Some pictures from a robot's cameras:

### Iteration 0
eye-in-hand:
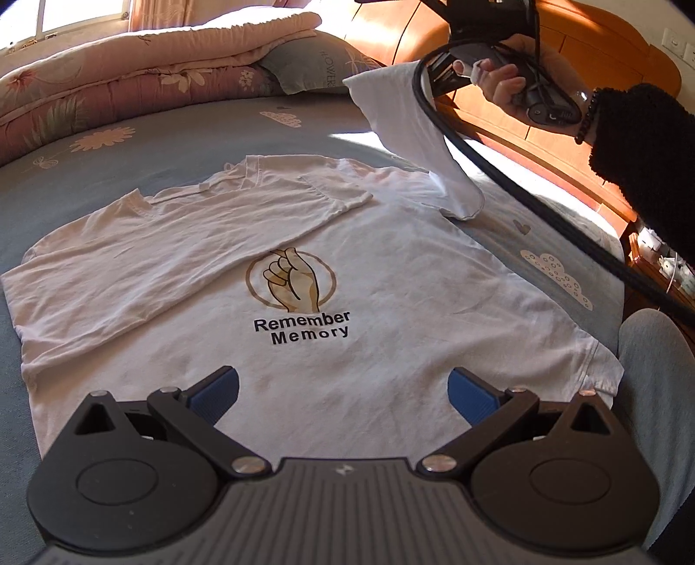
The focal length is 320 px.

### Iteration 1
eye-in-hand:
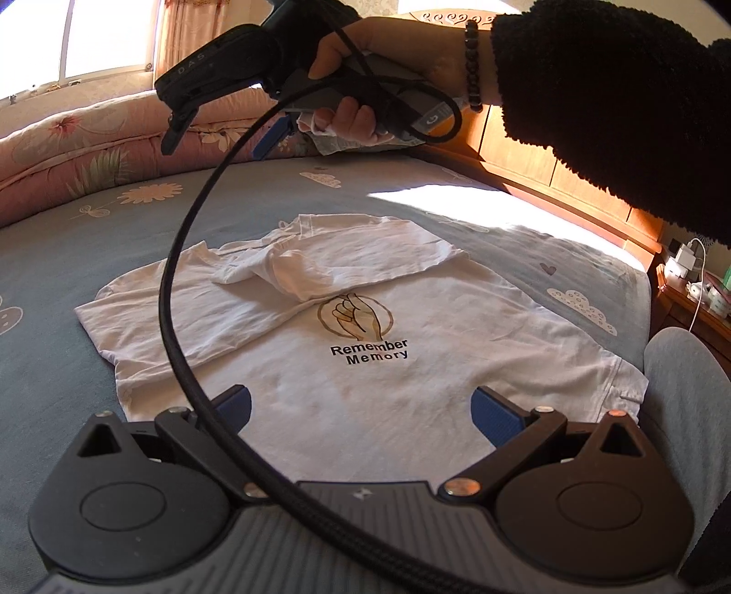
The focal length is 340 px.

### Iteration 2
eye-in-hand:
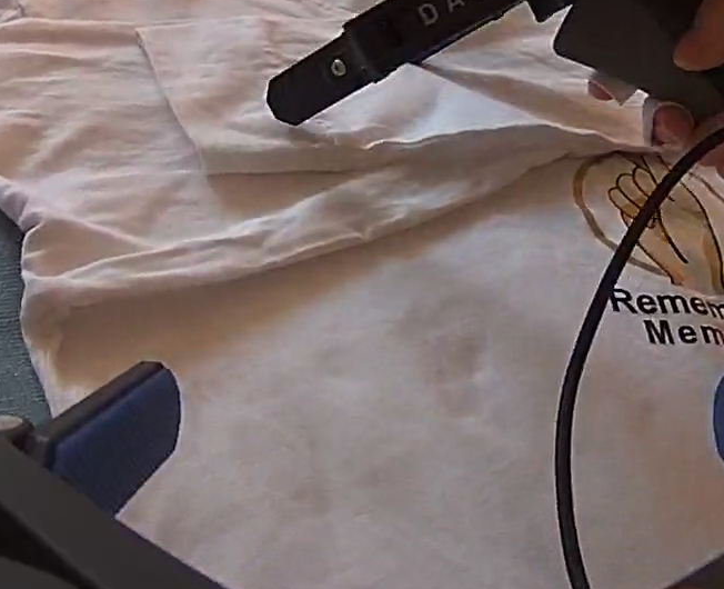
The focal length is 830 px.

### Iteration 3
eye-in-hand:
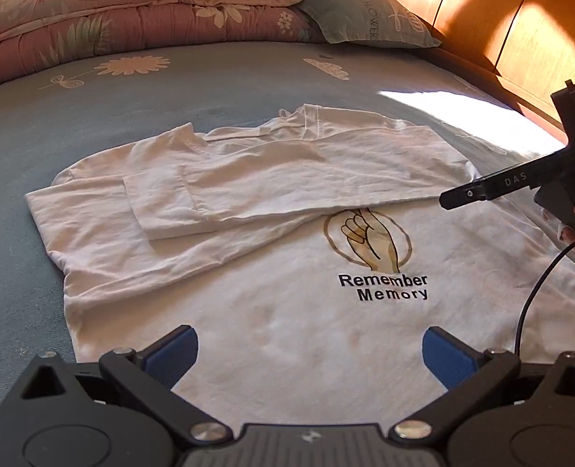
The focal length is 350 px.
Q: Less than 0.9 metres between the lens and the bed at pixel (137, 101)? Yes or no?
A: yes
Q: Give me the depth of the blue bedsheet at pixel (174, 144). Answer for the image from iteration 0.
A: 0.462 metres
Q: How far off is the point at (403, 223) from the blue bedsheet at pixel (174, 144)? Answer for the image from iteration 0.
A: 0.414 metres
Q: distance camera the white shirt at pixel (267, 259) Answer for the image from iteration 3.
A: 0.255 metres
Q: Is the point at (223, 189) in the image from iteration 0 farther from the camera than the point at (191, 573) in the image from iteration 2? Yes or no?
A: yes
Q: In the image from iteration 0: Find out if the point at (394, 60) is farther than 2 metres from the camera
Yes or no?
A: no
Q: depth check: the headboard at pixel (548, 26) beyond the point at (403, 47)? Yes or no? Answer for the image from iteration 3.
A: no
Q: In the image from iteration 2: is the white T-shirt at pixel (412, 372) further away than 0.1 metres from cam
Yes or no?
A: yes
